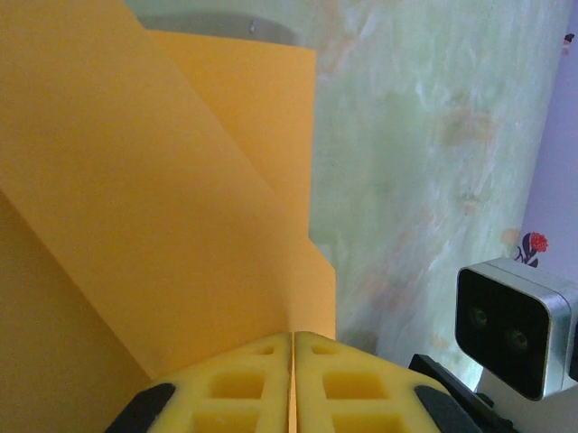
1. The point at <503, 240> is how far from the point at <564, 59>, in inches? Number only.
11.9
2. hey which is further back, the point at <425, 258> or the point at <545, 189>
point at <545, 189>
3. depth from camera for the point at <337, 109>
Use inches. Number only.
4.2
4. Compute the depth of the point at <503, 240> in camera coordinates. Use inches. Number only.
16.2
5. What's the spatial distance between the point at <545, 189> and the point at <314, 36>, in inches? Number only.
22.8
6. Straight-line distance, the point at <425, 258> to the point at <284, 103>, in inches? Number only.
6.2
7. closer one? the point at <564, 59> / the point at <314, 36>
point at <314, 36>
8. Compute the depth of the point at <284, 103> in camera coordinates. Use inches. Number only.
2.9
